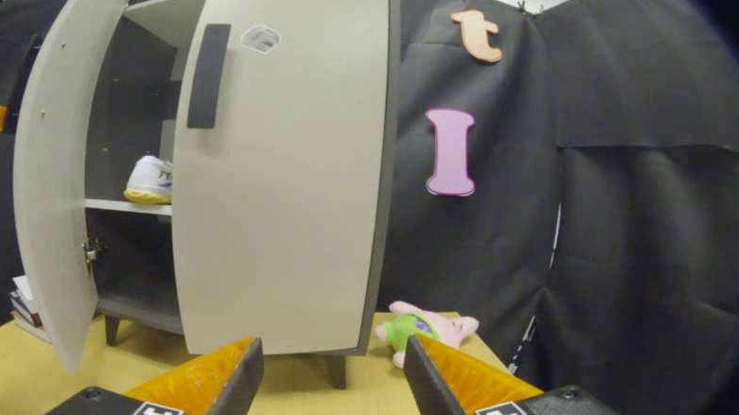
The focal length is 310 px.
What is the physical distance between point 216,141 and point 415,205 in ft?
2.09

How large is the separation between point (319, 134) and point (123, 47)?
0.47m

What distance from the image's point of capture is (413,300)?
92.9 cm

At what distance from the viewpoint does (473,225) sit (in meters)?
0.91

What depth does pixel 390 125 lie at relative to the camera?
1.313 ft

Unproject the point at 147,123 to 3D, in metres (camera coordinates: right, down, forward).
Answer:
(-0.466, -0.231, 0.531)

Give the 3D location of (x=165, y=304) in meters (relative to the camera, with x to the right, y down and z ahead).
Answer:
(-0.400, 0.210, 0.490)

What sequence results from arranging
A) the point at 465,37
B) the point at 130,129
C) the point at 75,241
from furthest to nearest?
the point at 465,37 > the point at 130,129 > the point at 75,241

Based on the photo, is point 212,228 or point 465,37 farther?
point 465,37

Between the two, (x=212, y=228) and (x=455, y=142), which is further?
(x=455, y=142)

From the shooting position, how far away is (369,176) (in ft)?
1.32

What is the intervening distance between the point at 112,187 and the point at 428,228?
2.641 feet

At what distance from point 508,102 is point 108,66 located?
3.343 feet

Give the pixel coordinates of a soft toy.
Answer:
(423,327)

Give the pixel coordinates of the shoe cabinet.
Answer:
(164, 8)

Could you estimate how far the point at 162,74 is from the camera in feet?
1.77

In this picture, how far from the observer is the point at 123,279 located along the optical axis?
0.50 meters

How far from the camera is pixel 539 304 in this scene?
955mm

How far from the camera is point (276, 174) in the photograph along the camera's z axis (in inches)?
14.31
